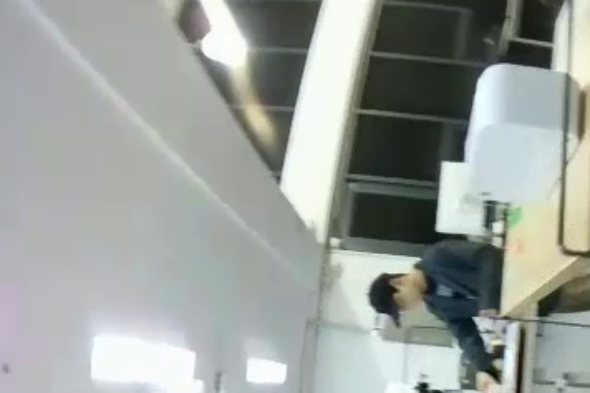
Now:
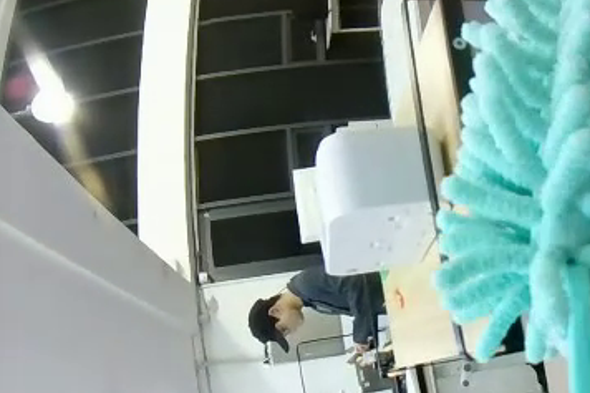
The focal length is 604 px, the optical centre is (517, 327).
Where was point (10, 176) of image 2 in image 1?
[172, 96]
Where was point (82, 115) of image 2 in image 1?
[250, 63]
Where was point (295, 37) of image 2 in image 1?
[471, 36]
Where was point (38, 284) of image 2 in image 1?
[176, 202]
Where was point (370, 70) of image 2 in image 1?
hidden
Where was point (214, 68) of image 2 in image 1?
[388, 49]
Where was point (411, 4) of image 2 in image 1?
out of view
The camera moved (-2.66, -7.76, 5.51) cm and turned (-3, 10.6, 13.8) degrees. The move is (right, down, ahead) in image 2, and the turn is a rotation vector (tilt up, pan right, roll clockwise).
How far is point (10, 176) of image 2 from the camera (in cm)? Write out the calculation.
Same point in image 1: (172, 96)
Lens distortion: too large to triangulate
Depth: about 210.2 cm
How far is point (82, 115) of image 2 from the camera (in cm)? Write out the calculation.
Same point in image 1: (250, 63)
Lens distortion: too large to triangulate
Depth: about 413.0 cm
